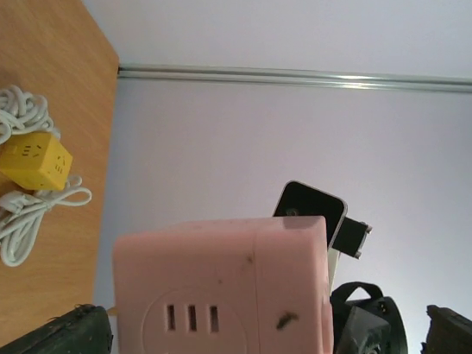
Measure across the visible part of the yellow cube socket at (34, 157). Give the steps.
True size ≈ 8.0 cm
Edge pixels: (30, 189), (38, 132)
Size in the image = √((38 - 30)² + (189 - 132)²) = 58 px
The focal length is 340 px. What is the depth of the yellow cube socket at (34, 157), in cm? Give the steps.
Distance = focal length × true size / size in the image = 340 × 8.0 / 58 = 46.9 cm
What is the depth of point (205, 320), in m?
0.085
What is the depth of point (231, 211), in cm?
79.9
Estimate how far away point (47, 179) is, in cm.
44.9
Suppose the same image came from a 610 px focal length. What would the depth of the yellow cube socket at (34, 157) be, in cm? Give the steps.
Distance = focal length × true size / size in the image = 610 × 8.0 / 58 = 84.1 cm
